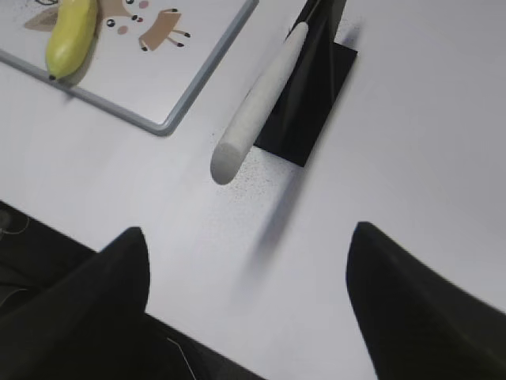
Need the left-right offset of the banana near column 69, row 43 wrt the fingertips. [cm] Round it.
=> 17cm to the left, roughly.
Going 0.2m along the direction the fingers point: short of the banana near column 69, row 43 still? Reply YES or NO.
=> YES.
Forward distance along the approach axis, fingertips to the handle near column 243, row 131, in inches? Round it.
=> 5in.
